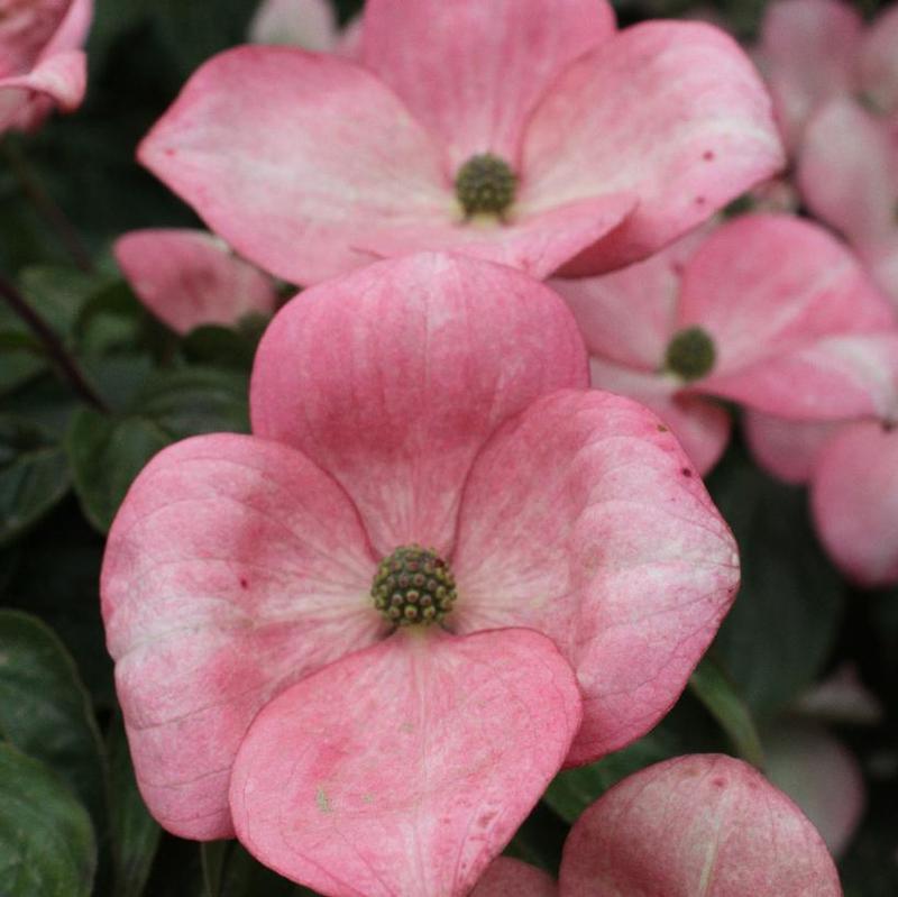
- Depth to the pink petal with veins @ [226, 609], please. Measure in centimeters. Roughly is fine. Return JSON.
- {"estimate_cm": 22}
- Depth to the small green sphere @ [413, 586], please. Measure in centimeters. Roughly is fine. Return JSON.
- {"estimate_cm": 23}
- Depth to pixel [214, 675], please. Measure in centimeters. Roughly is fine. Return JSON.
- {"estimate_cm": 22}
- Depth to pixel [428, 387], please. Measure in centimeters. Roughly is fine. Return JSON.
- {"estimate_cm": 23}
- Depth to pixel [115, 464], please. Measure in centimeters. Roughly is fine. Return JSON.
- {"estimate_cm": 27}
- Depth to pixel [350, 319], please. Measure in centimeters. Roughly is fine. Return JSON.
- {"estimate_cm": 23}
